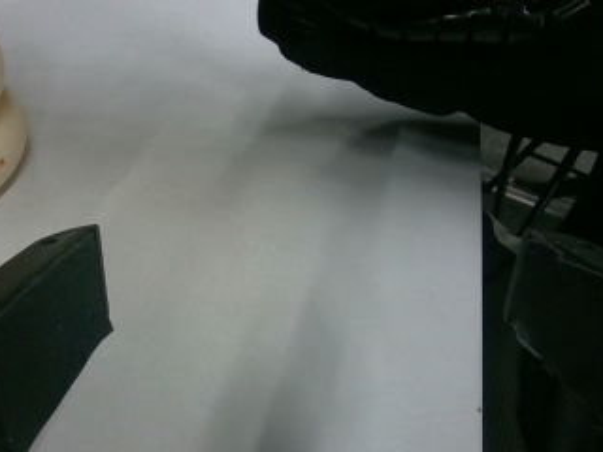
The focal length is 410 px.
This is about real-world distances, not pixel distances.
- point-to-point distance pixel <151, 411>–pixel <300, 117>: 191 millimetres
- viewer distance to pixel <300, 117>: 265 millimetres
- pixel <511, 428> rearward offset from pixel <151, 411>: 36 millimetres
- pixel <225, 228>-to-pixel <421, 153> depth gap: 75 millimetres
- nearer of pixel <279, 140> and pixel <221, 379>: pixel <221, 379>
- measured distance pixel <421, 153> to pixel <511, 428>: 162 millimetres
